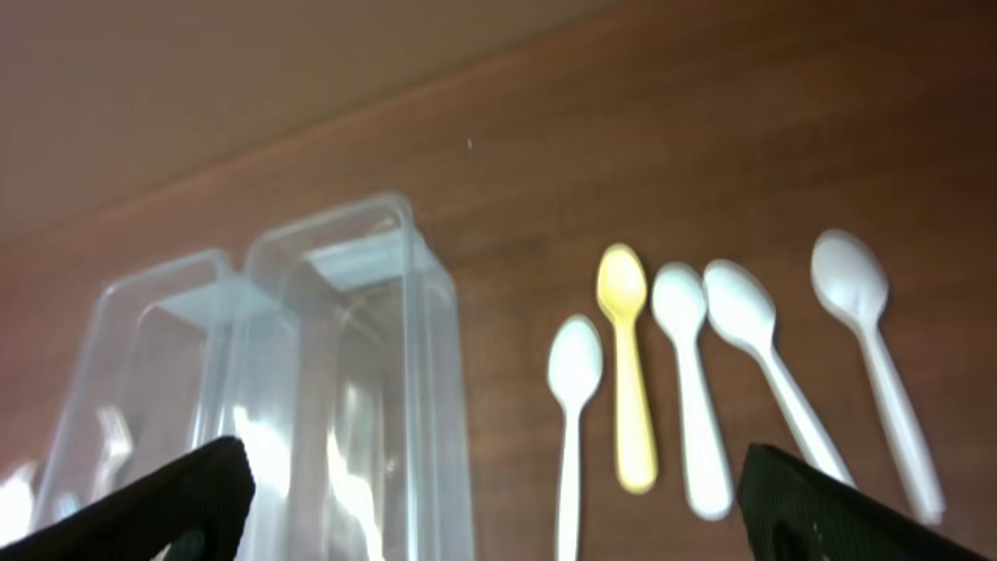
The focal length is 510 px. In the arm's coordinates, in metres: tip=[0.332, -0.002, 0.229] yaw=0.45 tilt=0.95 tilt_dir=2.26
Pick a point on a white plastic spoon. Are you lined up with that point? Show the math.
White plastic spoon: at (676, 298)
Spot straight below the gripper: (623, 520)
Error right in the image ~ 0.050 m
Error up in the image ~ 0.134 m
Image right, in the arm's axes = (cos(yaw), sin(yaw)) = (cos(0.45), sin(0.45)) = (0.900, 0.435)
Image up, in the arm's axes = (-sin(yaw), cos(yaw)) = (-0.435, 0.900)
Move = error right * image right + error up * image up = 0.050 * (0.900, 0.435) + 0.134 * (-0.435, 0.900) = (-0.013, 0.142) m
Target = tip + move = (0.332, -0.002) + (-0.013, 0.142) = (0.319, 0.140) m
Distance to move = sqrt((-0.013)**2 + 0.142**2) = 0.143 m
Lined up (within 0.02 m)? 0.143 >= 0.02, so no
